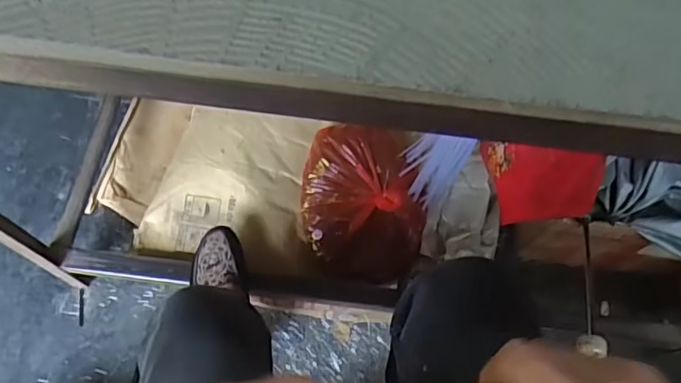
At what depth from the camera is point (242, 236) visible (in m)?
0.990

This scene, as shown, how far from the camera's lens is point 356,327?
104.7cm

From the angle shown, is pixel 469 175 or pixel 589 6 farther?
pixel 469 175

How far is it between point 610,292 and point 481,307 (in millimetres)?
908

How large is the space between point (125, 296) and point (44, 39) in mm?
828

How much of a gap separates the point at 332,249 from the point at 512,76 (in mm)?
687

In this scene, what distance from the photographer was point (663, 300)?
113.5 cm

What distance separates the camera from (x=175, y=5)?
0.323 meters

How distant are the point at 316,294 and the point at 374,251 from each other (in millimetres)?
134

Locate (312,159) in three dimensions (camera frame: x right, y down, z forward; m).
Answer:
(-0.053, -0.060, 1.022)

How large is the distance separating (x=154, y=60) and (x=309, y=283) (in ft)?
2.368

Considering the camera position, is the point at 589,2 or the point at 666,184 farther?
the point at 666,184

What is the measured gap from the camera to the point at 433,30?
0.327m

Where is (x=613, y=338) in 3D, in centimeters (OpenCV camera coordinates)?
(54.7, 29.5, 108.0)

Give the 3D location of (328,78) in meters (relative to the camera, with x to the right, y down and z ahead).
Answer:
(-0.007, -0.065, 0.308)

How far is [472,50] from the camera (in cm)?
32.3

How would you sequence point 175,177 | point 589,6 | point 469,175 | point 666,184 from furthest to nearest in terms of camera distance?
point 469,175, point 175,177, point 666,184, point 589,6

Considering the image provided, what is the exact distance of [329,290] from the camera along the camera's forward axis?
980 mm

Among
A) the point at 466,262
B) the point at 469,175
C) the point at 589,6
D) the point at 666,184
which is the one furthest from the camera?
the point at 469,175

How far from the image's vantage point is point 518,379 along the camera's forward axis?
0.219m

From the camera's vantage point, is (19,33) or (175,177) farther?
(175,177)

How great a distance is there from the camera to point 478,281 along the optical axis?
47.7 centimetres

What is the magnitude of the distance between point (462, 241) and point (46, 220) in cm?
84.8
